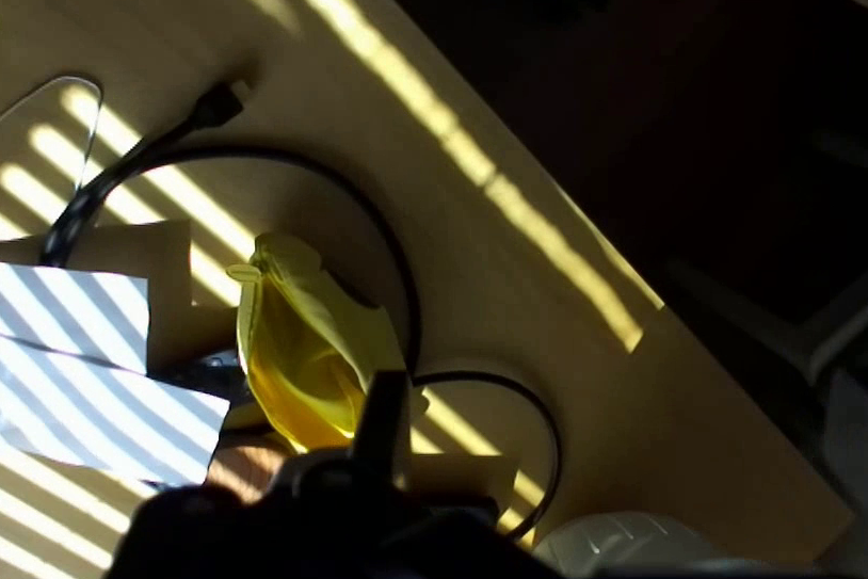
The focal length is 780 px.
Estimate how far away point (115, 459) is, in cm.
53.3
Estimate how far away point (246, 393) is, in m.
0.526
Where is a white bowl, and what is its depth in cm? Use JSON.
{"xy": [616, 540], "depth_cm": 57.6}
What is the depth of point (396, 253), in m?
0.544
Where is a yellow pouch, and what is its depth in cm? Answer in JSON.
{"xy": [301, 349], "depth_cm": 50.8}
